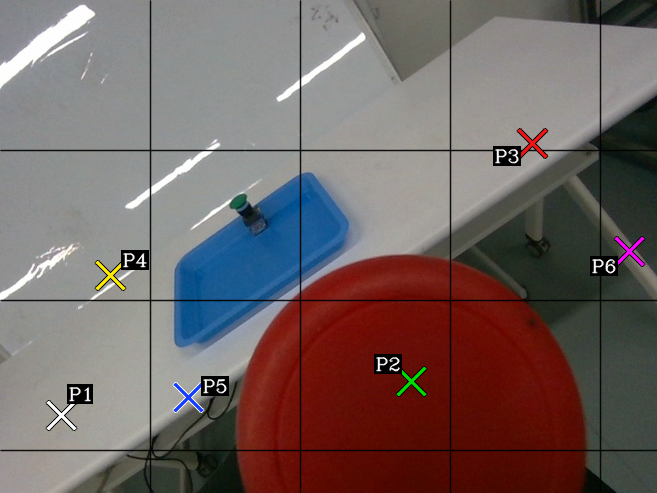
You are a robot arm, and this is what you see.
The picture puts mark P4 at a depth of 94.3 centimeters.
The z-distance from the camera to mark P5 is 56.0 centimeters.
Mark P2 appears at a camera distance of 7.5 centimeters.
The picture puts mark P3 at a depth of 55.9 centimeters.
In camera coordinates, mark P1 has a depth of 67.7 centimeters.
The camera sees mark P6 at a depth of 89.2 centimeters.
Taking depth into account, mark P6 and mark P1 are 113.8 centimeters apart.
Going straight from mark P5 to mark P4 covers 52.0 centimeters.
